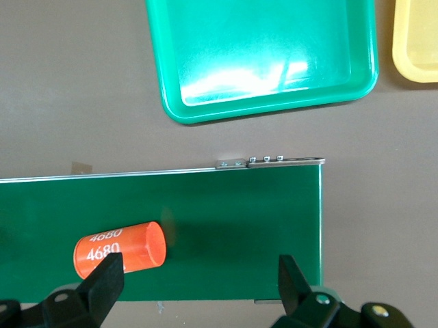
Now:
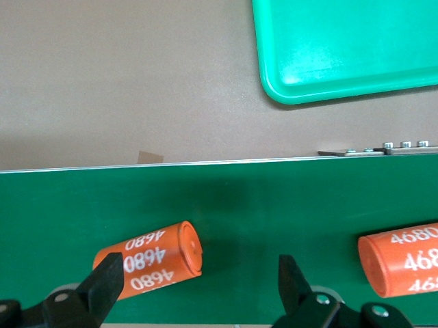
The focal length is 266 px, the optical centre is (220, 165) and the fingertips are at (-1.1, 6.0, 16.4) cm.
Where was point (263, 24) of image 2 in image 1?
[161, 58]
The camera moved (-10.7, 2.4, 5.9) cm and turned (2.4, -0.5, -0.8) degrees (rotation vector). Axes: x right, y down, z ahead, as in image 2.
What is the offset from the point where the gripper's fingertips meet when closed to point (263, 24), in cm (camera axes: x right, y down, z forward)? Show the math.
Same point in image 1: (161, 58)
Lens distortion: small
Corrected for the turn = (161, 58) rotated by (-2.4, 0.5, 0.8) degrees = (166, 70)
Shift in x = 166 - 263 = -97 px
Pixels from centre = 166 - 220 = -54 px
Depth = (focal length · move right - pixels from centre · move ahead) / shift = (266 · (-10.7) - (-54) · 5.9) / (-97) = (-2846.2 - (-318.6)) / (-97) = -2527.6 / (-97) = 26.1 cm
Right of the camera = (x - centre x) · depth / focal length = (263 - 220) · 26.1 / 266 = 4.2 cm
Down from the camera = (y - centre y) · depth / focal length = (24 - 165) · 26.1 / 266 = -13.8 cm
Offset = (right, down, depth) - fingertips = (4.2, -13.8, 26.1) - (-1.1, 6.0, 16.4) = (5.3, -19.8, 9.7) cm
Is that point where the fingertips would close? no
